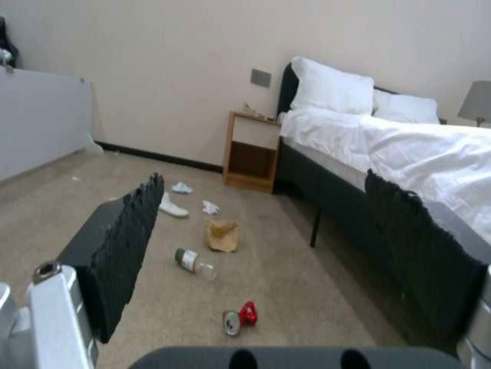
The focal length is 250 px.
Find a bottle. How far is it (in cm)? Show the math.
Location: (188, 259)
Opposite edges: (175, 252), (216, 274)
Size in pixels = √((216 - 175)² + (274 - 252)²) = 47 px
Real size ≈ 17.2 cm
Distance from the camera = focal length × real size / size in pixels = 250 × 17.2 / 47 = 91.5 cm
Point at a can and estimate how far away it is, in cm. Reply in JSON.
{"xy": [230, 318], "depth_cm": 74.3}
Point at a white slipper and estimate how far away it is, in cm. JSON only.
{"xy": [169, 208], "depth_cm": 134.4}
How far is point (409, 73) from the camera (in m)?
2.395
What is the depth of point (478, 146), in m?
0.603
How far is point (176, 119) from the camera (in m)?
2.147
